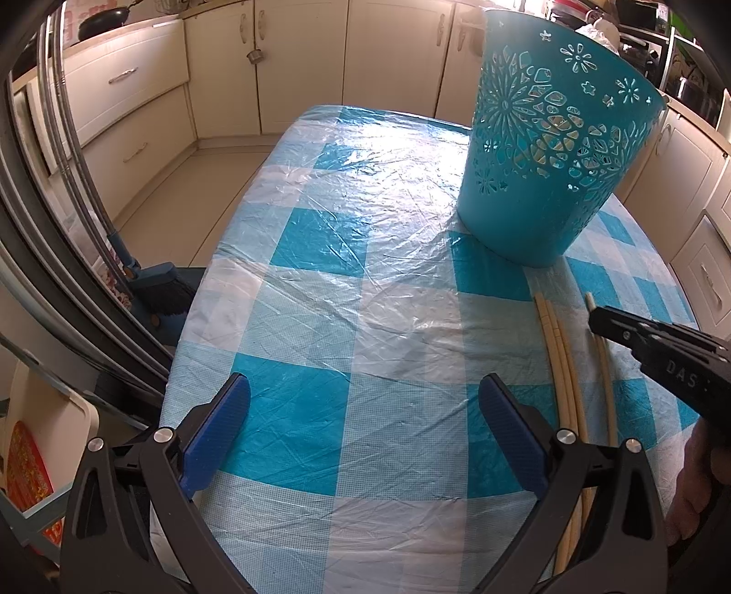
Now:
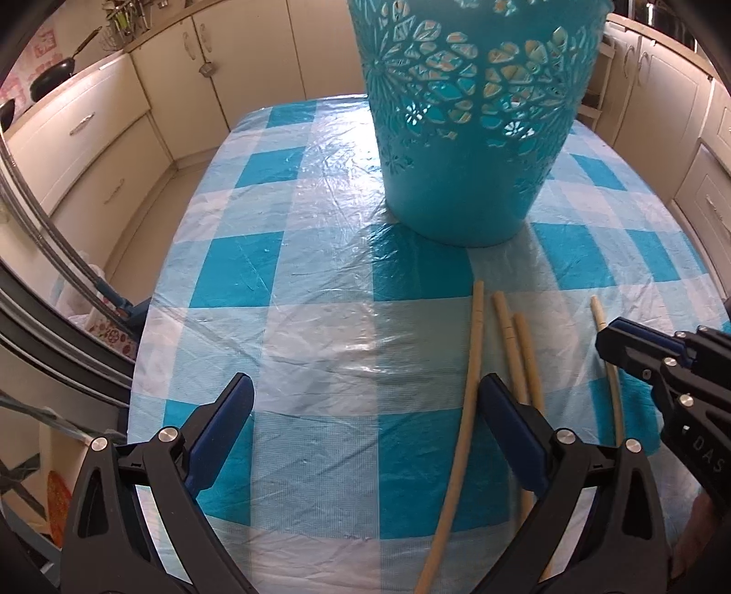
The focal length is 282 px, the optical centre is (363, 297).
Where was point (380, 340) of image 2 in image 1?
[465, 323]
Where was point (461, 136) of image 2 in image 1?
[552, 177]
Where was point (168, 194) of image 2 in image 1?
[186, 171]
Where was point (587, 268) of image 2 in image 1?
[605, 299]
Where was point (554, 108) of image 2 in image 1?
[613, 173]
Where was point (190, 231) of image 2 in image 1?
[268, 195]
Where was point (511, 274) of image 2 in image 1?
[554, 292]
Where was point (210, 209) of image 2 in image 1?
[289, 180]
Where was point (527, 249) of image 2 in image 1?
[563, 276]
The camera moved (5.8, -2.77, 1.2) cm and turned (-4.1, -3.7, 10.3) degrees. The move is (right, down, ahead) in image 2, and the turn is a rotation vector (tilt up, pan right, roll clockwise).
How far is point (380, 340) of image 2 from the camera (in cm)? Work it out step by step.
Match in image 1: (465, 323)
Lens distortion: small
Corrected for the turn = (465, 323) rotated by (4.1, 3.7, -10.3) degrees = (487, 283)
Parallax in x = 487 - 380 = 107 px
Pixels from centre = 487 - 363 = 124 px
Depth = (focal length * move right - pixels from centre * move ahead) / parallax = (282 * 5.8 - 124 * 1.2) / 107 = (1635.6 - 148.8) / 107 = 1486.8 / 107 = 13.9 cm
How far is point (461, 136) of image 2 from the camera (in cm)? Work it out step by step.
Match in image 1: (552, 177)
Lens distortion: too large to triangulate
Depth: about 9.6 cm
